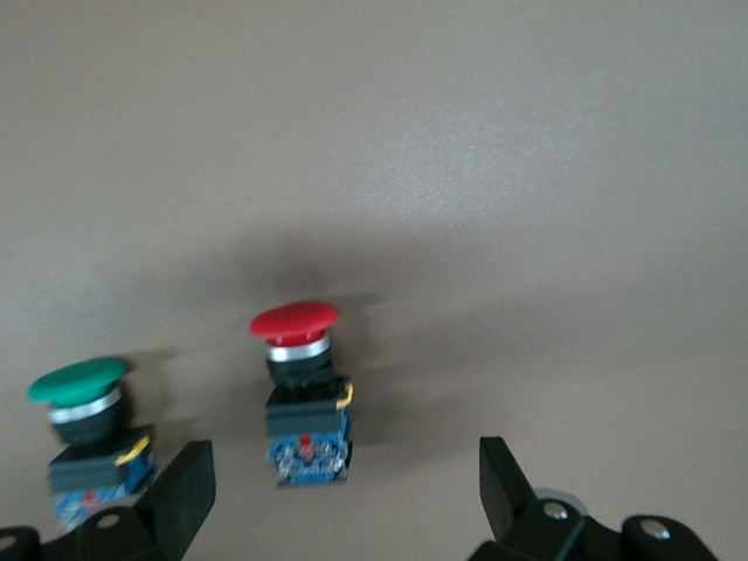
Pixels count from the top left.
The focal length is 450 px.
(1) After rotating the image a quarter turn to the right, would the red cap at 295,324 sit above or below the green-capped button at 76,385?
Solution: below
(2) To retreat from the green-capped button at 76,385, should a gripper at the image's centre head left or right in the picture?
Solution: right
